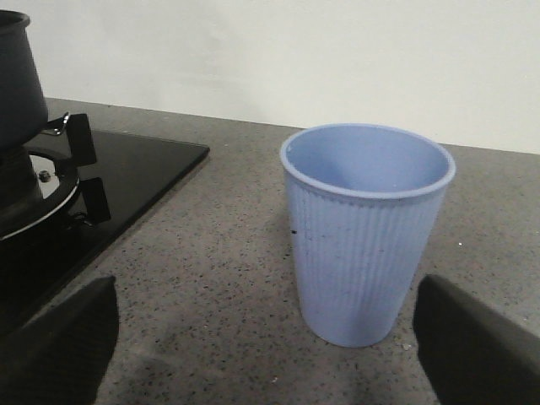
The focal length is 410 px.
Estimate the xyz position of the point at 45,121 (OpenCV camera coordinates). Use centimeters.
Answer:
(-19.0, -6.0, 34.8)

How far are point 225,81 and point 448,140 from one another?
0.925 ft

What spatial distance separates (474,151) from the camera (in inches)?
17.95

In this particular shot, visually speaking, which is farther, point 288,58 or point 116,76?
point 116,76

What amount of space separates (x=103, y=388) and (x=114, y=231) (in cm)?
13.4

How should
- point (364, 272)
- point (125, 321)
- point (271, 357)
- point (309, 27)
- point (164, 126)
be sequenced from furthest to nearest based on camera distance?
1. point (164, 126)
2. point (309, 27)
3. point (125, 321)
4. point (271, 357)
5. point (364, 272)

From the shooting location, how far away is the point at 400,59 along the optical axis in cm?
46.0

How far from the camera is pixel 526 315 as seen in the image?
0.840ft

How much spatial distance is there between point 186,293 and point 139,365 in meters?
0.057

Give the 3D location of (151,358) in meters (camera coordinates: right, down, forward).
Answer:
(-0.067, 0.091, 0.230)

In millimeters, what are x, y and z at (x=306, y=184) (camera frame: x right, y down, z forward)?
(15, -4, 184)

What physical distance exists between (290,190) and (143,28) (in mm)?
421

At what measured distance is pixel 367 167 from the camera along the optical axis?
9.65 inches

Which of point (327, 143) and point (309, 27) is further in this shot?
point (309, 27)

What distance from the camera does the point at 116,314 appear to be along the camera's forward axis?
0.101 meters

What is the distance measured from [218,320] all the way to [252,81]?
0.345 meters

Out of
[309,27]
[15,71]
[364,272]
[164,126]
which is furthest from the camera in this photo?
[164,126]

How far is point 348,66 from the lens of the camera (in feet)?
1.570

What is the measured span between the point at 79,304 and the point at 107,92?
559 mm

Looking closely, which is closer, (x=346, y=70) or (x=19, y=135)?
(x=19, y=135)

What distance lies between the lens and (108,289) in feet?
0.318

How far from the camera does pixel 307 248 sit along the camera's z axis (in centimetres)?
20.9

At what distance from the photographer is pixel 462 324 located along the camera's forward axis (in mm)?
86
